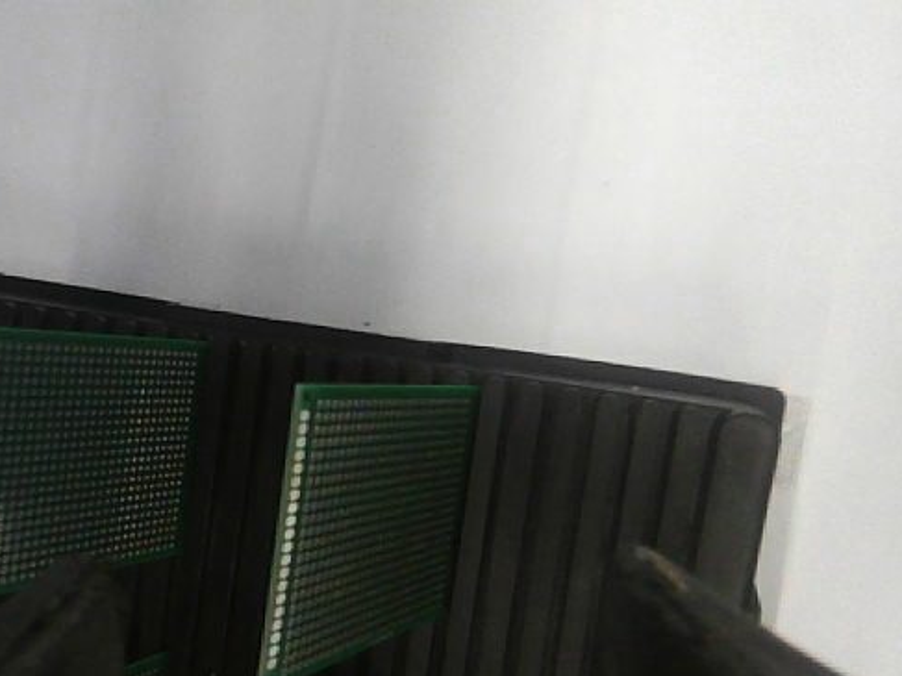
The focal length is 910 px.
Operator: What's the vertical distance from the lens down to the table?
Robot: 10.4 inches
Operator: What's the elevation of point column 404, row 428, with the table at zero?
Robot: 2.6 inches
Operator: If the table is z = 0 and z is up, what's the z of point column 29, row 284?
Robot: 0.0 inches
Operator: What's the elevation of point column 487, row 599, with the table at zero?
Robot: 1.1 inches
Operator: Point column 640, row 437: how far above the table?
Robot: 1.4 inches
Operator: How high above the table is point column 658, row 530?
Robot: 1.3 inches
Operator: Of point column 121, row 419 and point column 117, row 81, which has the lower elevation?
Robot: point column 117, row 81
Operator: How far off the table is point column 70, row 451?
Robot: 2.8 inches
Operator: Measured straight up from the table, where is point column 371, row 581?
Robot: 2.6 inches
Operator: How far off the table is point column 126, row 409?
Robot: 2.2 inches
